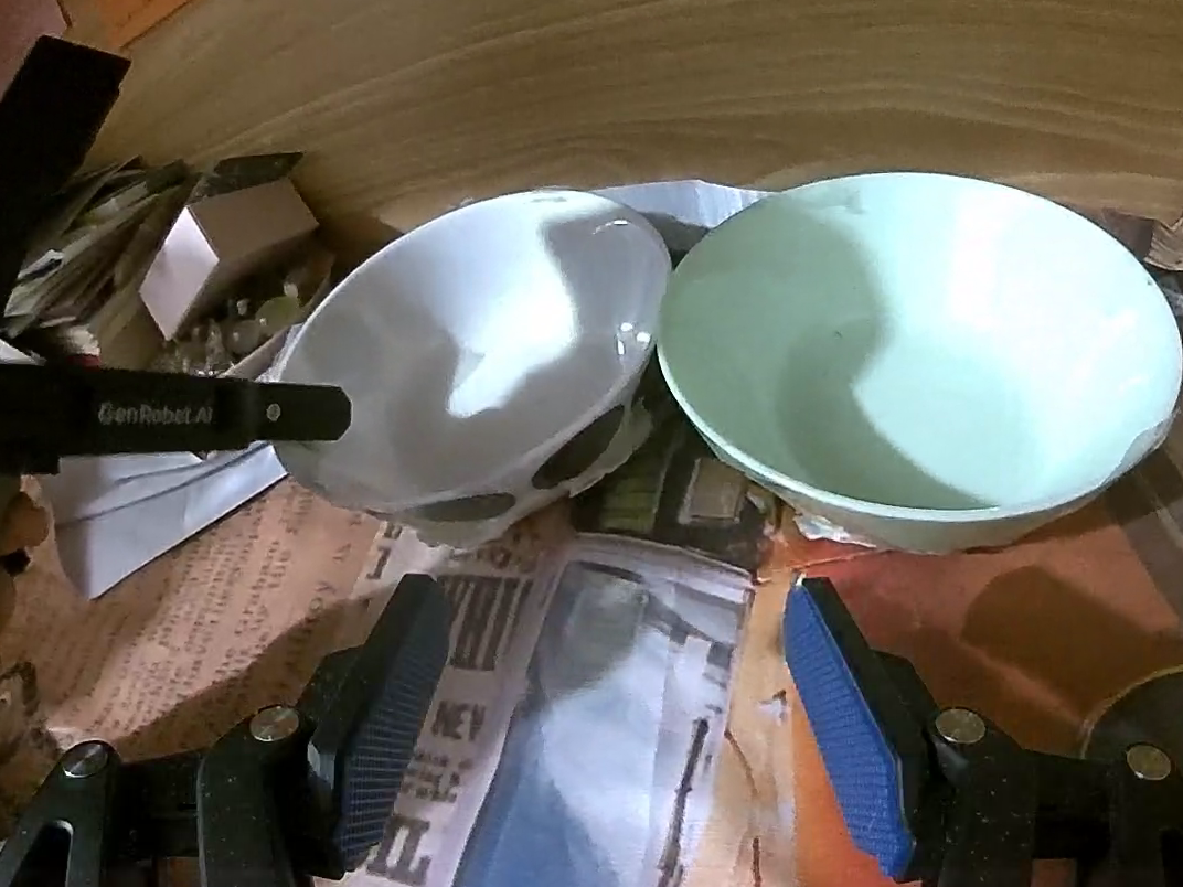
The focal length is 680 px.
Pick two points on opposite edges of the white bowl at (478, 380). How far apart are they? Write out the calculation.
Actual size ≈ 13.3 cm
Edges: (290, 477), (670, 261)
Apparent size = √((670 - 290)² + (477 - 261)²) = 437 px
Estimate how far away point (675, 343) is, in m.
0.177
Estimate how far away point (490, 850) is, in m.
0.139
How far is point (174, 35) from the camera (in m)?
0.248
